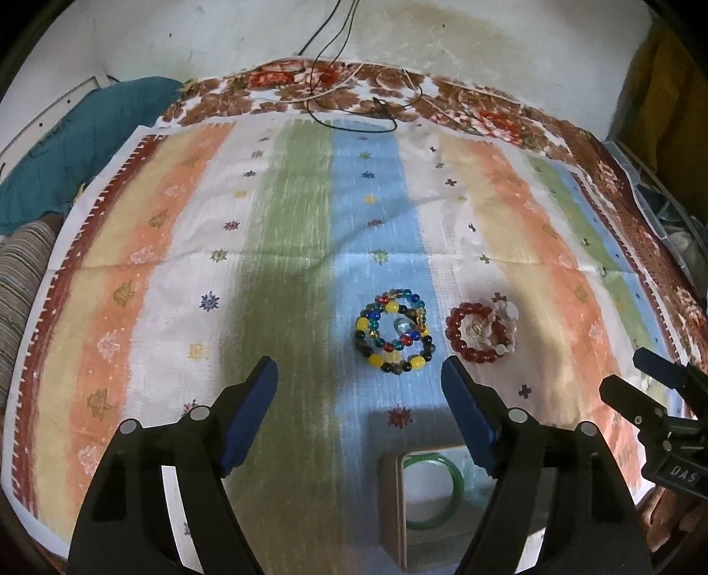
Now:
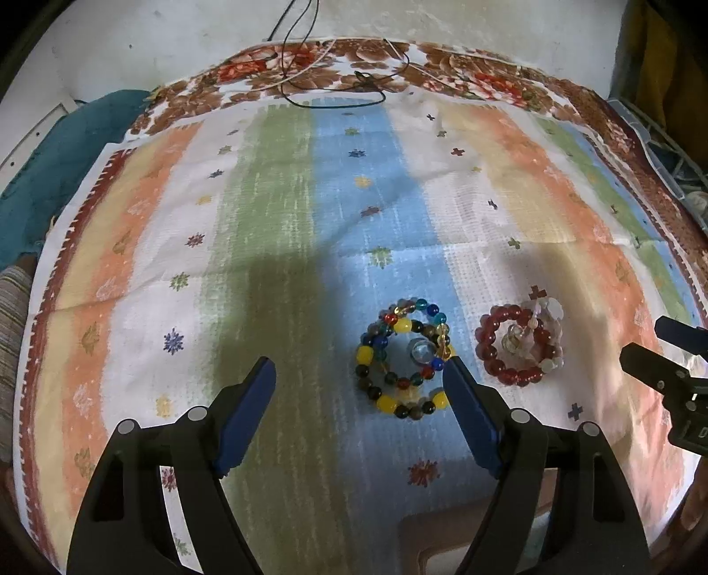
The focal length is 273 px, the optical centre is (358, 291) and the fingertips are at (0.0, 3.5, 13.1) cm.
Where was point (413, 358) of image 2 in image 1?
[398, 331]
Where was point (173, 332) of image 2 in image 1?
[210, 294]
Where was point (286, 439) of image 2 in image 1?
[298, 378]
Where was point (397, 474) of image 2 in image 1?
[380, 415]
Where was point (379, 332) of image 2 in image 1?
[374, 309]
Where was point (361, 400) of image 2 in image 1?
[357, 355]
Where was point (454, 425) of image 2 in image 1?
[424, 383]
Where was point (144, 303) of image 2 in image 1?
[183, 269]
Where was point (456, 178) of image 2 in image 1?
[445, 204]
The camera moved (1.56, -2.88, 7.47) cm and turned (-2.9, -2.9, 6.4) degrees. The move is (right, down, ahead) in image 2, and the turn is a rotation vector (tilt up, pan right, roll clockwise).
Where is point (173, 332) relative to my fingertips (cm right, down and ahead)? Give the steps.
Same point in image 1: (210, 294)
Lens distortion: too large to triangulate
Estimated depth ≈ 19.3 cm
Right of the camera ≈ -15.9 cm
Down from the camera ≈ 3.5 cm
From the fingertips = (right, down, depth) - fingertips = (-15.9, 3.5, 19.3) - (0.0, 3.5, 13.1) = (-15.9, 0.0, 6.2) cm
Would the fingertips close on that exact spot? no
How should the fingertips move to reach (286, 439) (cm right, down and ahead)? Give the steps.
Same point in image 1: (298, 378)
Lens distortion: too large to triangulate
Estimated depth ≈ 15.9 cm
Right of the camera ≈ -4.9 cm
Down from the camera ≈ 9.9 cm
From the fingertips = (right, down, depth) - fingertips = (-4.9, 9.9, 15.9) - (0.0, 3.5, 13.1) = (-4.9, 6.4, 2.8) cm
Would the fingertips close on that exact spot? no
